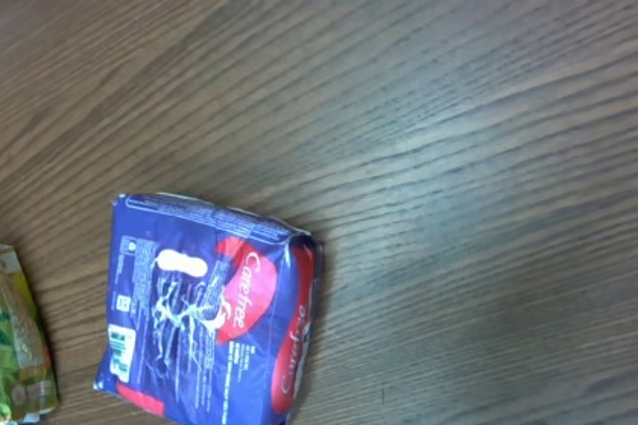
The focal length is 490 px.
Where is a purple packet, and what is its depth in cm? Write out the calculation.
Location: (214, 267)
Edges: (178, 422), (224, 208)
Size in pixels = √((224 − 178)² + (422 − 208)²) = 219 px
Physical size ≈ 12.6 cm
Distance = focal length × physical size ÷ size in pixels = 490 × 12.6 ÷ 219 = 28.2 cm
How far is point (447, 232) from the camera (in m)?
0.284
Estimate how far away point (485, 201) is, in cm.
27.6
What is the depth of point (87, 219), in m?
0.363
